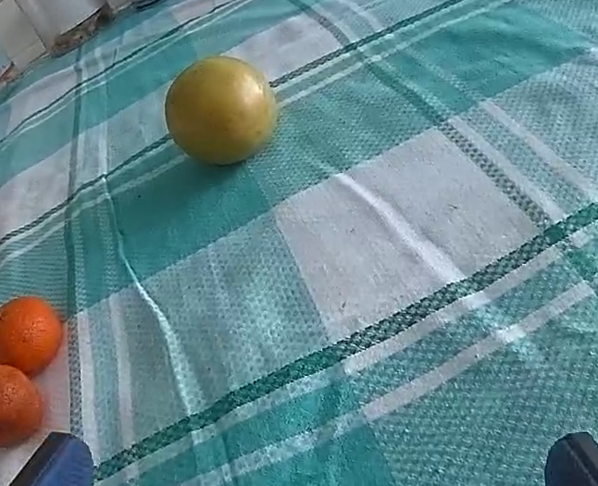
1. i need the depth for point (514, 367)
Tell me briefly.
Point (514, 367) has a depth from the camera of 14.5 cm.
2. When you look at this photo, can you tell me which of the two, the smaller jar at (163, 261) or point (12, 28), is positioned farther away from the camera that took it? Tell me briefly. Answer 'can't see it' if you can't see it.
can't see it
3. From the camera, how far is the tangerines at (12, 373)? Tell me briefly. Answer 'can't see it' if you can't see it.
From the viewpoint of this photo, the tangerines at (12, 373) is 19.1 cm away.
